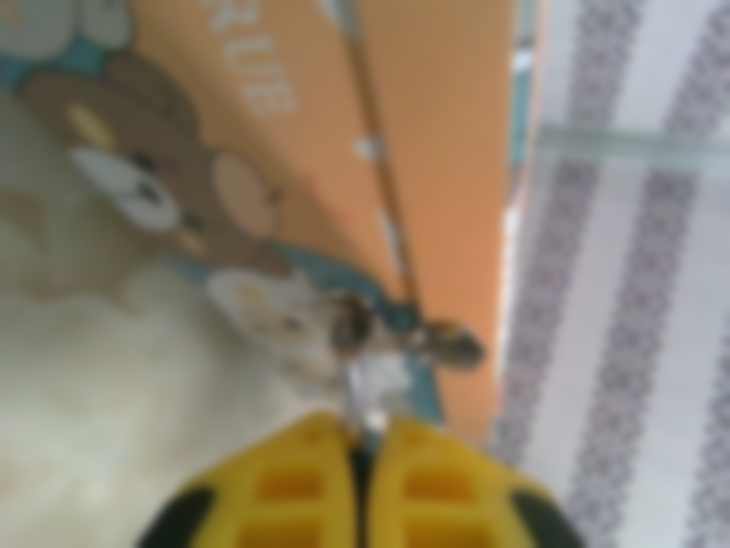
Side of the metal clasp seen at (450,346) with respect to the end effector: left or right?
Right.

